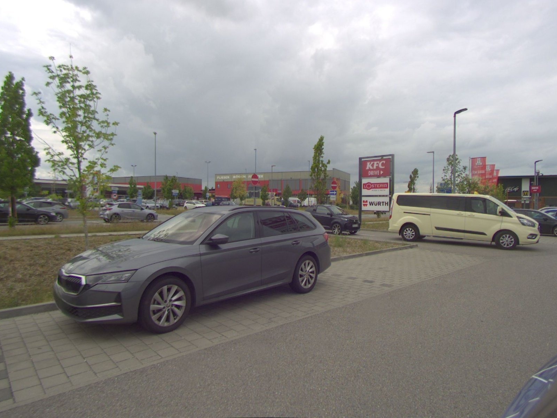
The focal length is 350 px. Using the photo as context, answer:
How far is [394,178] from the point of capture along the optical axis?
21368mm

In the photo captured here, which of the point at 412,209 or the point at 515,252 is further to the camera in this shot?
the point at 412,209

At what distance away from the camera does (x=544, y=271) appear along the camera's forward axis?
823 centimetres

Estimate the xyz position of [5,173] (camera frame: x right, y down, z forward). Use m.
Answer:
(-11.56, -1.43, 14.19)

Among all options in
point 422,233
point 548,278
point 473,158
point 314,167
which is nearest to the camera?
point 548,278

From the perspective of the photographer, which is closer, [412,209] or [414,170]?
[412,209]

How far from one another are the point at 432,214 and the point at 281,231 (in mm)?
10451

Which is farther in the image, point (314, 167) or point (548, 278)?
point (314, 167)

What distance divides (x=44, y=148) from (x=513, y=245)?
611 inches

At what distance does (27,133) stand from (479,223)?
19041mm

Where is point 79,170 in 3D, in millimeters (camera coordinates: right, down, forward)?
(-5385, -1003, 9141)

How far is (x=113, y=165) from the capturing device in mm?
9543

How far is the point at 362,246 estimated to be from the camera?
1221cm

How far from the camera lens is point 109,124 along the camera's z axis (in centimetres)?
985

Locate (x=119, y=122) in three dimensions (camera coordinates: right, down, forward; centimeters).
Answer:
(-444, -231, 947)

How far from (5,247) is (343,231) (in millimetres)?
12266

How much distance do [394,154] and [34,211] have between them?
2220 centimetres

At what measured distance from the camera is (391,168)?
21541 millimetres

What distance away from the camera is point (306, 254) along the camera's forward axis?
19.8 feet

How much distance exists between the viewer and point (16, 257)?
34.1 feet

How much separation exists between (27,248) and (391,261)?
1119 centimetres

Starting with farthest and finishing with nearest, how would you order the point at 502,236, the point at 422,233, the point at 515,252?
the point at 422,233 → the point at 502,236 → the point at 515,252

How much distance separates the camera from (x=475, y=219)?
1322cm
